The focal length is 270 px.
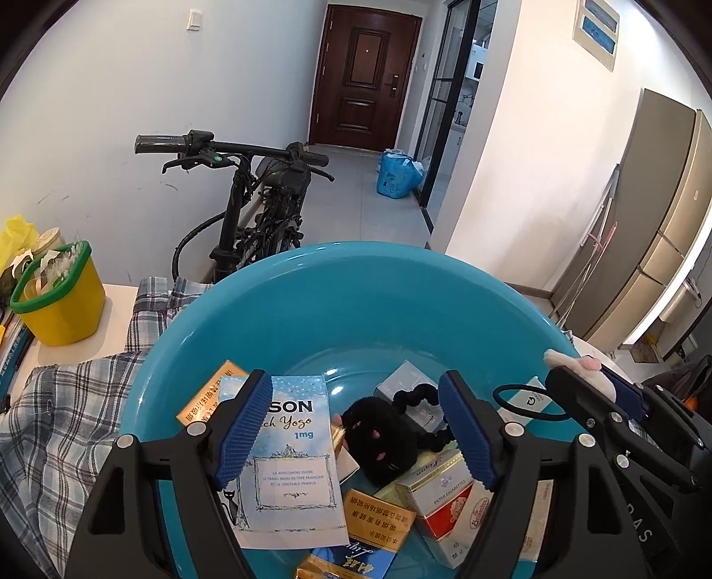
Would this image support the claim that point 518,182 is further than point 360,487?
Yes

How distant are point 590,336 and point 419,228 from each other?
1473 mm

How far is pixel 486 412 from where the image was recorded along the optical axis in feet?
0.261

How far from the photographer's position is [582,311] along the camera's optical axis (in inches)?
50.55

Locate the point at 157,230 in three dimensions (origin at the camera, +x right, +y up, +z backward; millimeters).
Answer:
(-711, 252, -773)

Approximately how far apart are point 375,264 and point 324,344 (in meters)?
0.085

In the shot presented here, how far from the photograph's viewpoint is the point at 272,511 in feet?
0.277

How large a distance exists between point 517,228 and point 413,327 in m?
1.446

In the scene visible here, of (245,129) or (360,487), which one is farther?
(245,129)

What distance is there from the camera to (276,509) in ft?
0.281

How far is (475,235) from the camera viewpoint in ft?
4.549

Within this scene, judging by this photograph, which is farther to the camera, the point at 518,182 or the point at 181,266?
the point at 518,182

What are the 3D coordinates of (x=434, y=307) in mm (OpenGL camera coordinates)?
(73, -6, -248)

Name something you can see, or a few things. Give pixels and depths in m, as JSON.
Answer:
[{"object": "black plush", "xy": [382, 440], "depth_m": 0.174}, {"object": "blue packet", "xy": [289, 463], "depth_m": 0.101}]

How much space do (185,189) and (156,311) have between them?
0.941 meters

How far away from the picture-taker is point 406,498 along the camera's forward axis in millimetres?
154

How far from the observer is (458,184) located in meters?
1.318

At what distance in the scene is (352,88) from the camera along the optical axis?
281.4cm
